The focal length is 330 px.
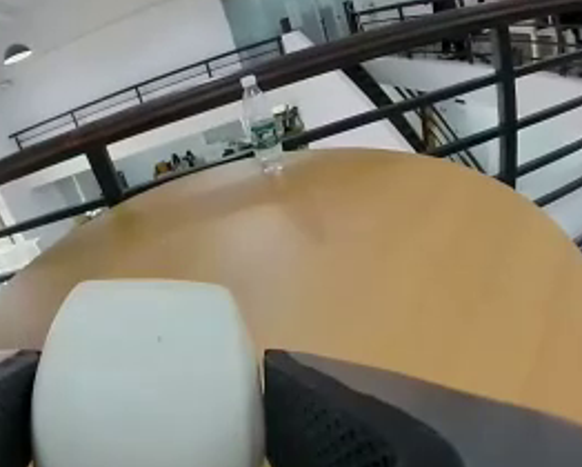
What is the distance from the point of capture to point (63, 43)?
14.058 ft

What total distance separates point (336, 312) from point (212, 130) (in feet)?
17.99

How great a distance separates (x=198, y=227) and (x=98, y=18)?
19.375ft

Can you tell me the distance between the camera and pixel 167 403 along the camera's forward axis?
0.07 metres

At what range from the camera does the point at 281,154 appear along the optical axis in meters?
0.79

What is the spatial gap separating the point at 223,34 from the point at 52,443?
6.40m

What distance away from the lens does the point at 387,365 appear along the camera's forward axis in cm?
35.8

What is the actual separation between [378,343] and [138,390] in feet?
1.16

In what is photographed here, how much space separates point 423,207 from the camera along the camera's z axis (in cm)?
58.1

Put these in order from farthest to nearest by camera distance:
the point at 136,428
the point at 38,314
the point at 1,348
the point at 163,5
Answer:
1. the point at 163,5
2. the point at 38,314
3. the point at 1,348
4. the point at 136,428

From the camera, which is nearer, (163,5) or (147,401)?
(147,401)

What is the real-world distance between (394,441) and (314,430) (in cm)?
2.3

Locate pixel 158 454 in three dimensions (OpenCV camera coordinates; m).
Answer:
(-0.025, 0.050, 0.065)

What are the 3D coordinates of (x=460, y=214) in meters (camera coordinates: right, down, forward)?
(0.264, -0.024, 0.543)

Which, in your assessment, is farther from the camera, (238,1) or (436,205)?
(238,1)

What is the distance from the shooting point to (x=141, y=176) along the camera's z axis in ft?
17.67

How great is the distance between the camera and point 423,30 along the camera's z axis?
913mm

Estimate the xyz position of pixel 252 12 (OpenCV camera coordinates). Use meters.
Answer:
(-0.440, -3.884, 5.270)

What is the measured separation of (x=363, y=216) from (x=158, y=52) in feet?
19.43

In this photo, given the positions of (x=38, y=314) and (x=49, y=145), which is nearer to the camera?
(x=38, y=314)

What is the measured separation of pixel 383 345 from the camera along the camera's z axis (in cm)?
38.1

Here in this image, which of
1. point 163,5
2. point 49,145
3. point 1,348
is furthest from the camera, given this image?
point 163,5

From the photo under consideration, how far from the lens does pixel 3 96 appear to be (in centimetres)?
435.3
